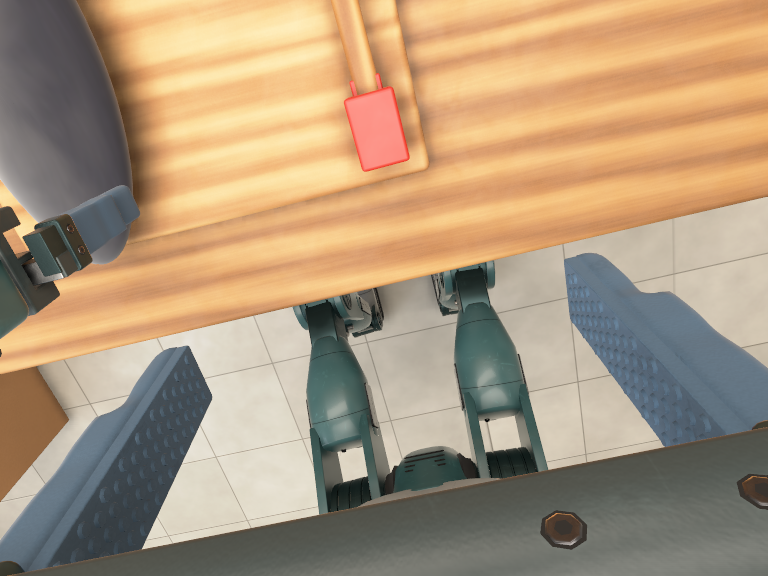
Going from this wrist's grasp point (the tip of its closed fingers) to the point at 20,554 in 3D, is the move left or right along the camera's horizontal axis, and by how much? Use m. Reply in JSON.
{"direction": "left", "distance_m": 0.061}

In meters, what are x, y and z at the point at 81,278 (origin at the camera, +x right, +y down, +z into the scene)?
(-0.391, -0.012, 0.666)

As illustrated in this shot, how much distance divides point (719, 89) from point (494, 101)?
0.833ft

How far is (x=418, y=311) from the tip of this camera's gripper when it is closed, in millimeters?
1353

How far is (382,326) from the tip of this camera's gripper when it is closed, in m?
1.309

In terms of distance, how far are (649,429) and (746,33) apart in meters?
1.435

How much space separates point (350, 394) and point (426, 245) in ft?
1.106

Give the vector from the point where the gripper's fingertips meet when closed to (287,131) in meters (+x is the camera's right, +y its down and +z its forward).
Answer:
(-0.105, -0.186, 0.419)

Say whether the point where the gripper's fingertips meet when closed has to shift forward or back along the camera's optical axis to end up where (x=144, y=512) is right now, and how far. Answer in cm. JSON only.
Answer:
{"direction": "back", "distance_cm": 3.8}

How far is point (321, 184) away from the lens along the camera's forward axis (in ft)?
1.954

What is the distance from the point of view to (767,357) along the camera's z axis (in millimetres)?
1582

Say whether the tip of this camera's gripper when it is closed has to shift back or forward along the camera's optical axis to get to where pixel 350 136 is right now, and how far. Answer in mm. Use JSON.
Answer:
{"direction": "forward", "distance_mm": 422}

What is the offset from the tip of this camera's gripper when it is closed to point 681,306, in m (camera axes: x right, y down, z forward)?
(0.064, -0.009, -0.044)

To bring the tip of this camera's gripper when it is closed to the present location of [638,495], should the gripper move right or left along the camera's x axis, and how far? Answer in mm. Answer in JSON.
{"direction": "right", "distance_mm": 29}

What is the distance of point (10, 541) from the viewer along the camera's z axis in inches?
3.65

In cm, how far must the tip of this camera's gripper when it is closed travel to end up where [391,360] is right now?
143.1

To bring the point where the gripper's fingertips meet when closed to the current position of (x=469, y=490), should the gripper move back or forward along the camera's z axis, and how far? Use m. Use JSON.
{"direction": "back", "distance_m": 0.090}

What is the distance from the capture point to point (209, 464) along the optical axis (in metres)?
1.726

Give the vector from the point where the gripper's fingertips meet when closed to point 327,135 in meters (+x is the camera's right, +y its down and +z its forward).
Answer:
(-0.061, -0.183, 0.421)

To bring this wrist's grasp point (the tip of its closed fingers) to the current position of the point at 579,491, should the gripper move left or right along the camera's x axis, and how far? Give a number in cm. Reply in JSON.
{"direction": "right", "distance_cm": 2.4}
